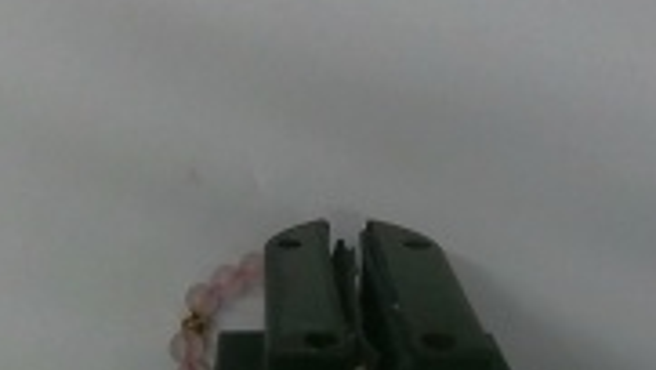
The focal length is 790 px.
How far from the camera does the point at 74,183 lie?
0.119 meters

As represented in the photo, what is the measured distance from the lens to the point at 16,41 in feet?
0.417

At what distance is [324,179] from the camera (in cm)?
12.3

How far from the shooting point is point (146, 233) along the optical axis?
0.117m

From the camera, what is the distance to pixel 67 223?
4.58 inches

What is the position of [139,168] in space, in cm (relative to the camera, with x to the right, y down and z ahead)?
(-2.9, -0.2, 12.1)

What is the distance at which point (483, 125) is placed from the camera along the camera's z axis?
128 millimetres

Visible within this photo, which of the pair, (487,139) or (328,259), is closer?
(328,259)

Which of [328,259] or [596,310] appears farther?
[596,310]

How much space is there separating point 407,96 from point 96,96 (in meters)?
0.050

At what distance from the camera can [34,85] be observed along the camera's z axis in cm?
12.4

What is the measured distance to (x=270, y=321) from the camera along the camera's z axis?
3.26 inches

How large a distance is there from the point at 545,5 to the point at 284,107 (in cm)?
4.7

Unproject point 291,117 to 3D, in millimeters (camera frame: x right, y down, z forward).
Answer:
(-6, -10, 126)

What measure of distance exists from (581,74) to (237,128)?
56 mm

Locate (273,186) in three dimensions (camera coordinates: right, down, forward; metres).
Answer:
(-0.009, 0.000, 0.122)

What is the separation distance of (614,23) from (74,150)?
3.55 inches

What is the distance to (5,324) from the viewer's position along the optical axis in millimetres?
110
